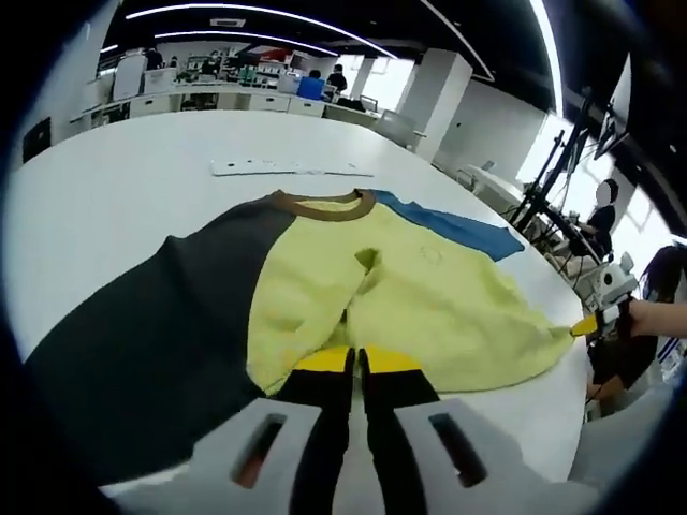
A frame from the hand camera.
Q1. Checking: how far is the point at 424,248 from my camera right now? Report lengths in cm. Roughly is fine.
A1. 27 cm

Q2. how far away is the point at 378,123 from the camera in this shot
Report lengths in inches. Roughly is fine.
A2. 100 in

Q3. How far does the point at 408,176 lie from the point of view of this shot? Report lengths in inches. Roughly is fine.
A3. 21 in

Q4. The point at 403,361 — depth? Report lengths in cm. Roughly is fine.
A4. 10 cm

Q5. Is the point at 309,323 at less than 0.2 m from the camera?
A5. yes

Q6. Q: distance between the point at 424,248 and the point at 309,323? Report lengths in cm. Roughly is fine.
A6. 18 cm

